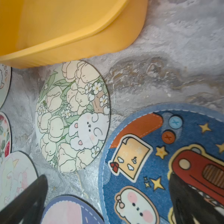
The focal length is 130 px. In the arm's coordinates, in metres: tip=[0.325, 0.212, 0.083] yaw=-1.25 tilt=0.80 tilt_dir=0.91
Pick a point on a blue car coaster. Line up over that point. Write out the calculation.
Blue car coaster: pixel (208, 164)
Spot straight below the gripper: (138, 164)
Error right in the picture ≈ 0.070 m
Error up in the picture ≈ 0.006 m
Picture right, in the arm's axes = (cos(yaw), sin(yaw)) = (cos(-1.25), sin(-1.25)) = (0.315, -0.949)
Picture up, in the arm's axes = (-sin(yaw), cos(yaw)) = (0.949, 0.315)
Move = error right × picture right + error up × picture up = 0.070 × (0.315, -0.949) + 0.006 × (0.949, 0.315) = (0.028, -0.065) m
Goal = tip + move = (0.325, 0.212) + (0.028, -0.065) = (0.353, 0.147) m
Distance to move = √(0.028² + (-0.065)²) = 0.071 m
Lined up already (within 0.02 m)? 0.071 ≥ 0.02, so no
